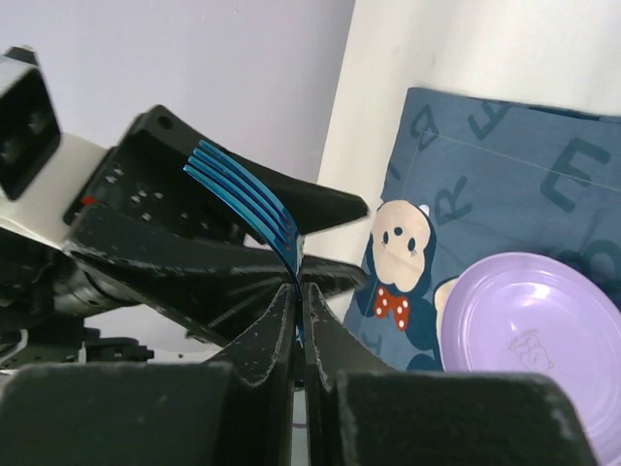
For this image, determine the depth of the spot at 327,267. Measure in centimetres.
approximately 16.8 cm

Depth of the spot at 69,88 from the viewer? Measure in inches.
approximately 24.6 in

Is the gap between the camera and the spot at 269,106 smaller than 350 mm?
no

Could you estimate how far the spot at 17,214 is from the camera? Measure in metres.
approximately 0.151 m

